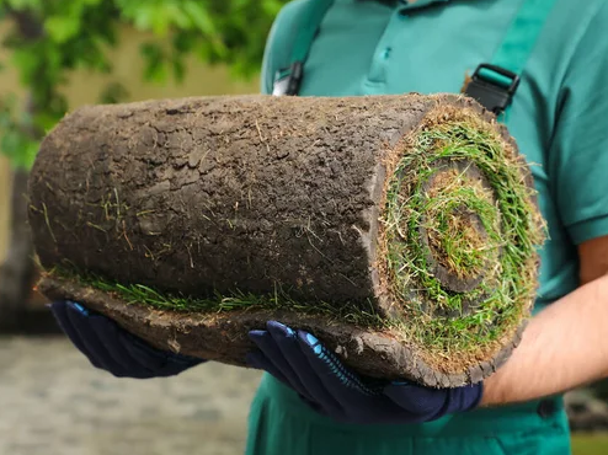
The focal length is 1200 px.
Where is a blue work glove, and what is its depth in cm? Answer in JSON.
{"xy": [348, 387], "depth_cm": 109.5}
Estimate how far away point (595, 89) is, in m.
1.173
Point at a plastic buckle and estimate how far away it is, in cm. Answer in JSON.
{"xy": [492, 87], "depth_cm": 117.6}
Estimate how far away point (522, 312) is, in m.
1.156
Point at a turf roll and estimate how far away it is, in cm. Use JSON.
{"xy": [298, 226], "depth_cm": 108.4}
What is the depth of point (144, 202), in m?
1.222
